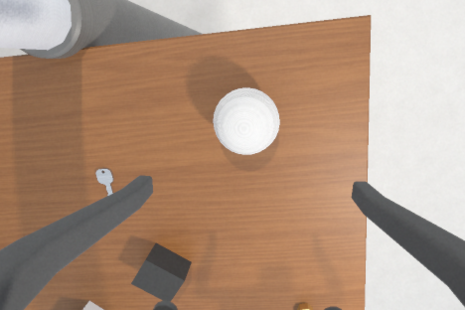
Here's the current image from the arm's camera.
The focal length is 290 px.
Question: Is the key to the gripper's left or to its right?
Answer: left

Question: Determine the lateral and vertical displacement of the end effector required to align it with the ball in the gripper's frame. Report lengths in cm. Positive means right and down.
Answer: (-0.6, -1.1)

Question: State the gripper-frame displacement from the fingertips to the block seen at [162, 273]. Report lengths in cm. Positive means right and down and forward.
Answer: (-11.0, +18.4, +15.6)

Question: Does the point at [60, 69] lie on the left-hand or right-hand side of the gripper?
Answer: left

